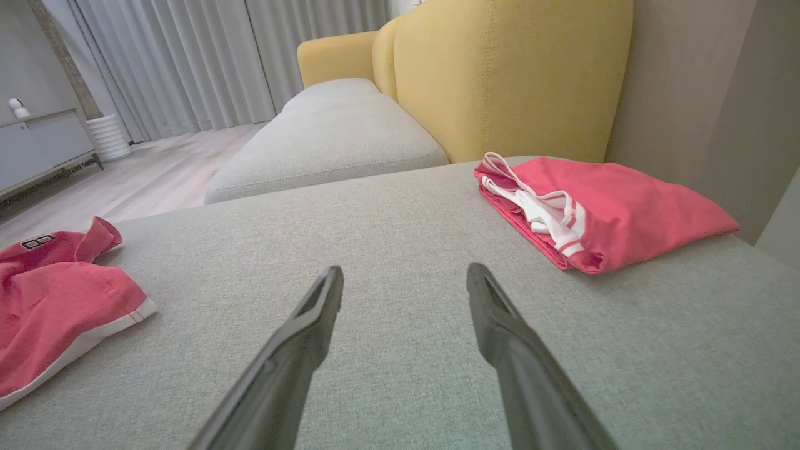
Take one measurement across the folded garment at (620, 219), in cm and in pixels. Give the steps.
Real size ≈ 22.2 cm
Edge pixels: (495, 209), (737, 230)
Size in pixels = √((737 − 495)² + (230 − 209)²) = 243 px
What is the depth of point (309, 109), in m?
1.197
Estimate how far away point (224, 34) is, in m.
3.094
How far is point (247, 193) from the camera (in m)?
0.656
